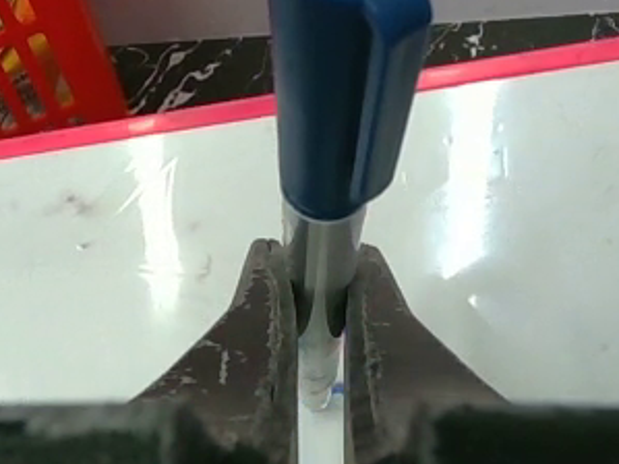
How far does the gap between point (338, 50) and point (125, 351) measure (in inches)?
6.74

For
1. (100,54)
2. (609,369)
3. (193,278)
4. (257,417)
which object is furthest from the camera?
(100,54)

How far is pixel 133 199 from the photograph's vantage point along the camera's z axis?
0.22m

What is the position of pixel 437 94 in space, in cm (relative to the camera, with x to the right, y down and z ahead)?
(3.3, -3.6, 20.6)

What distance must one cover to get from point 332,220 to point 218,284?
0.12 m

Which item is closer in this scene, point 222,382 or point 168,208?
point 222,382

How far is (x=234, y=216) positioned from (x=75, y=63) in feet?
0.70

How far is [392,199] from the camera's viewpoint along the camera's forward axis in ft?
0.67

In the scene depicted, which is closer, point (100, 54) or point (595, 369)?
point (595, 369)

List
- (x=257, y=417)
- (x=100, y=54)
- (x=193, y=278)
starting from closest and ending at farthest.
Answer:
1. (x=257, y=417)
2. (x=193, y=278)
3. (x=100, y=54)

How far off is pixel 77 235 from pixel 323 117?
0.17 metres

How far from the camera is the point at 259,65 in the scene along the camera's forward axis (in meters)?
0.61

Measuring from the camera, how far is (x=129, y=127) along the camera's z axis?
227 mm

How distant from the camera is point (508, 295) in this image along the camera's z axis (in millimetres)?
196

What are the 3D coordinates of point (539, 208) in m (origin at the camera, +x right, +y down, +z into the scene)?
(0.056, -0.006, 0.196)

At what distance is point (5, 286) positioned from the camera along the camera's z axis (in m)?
0.23

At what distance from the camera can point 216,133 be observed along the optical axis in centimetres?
21.9

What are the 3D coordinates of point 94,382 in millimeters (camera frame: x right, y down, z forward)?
(-57, 40, 222)

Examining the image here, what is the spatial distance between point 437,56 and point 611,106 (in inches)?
14.46

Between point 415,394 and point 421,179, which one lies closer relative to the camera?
point 415,394

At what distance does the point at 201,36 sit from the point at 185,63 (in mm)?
35

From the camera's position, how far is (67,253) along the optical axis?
0.23 m

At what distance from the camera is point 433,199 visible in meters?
0.20
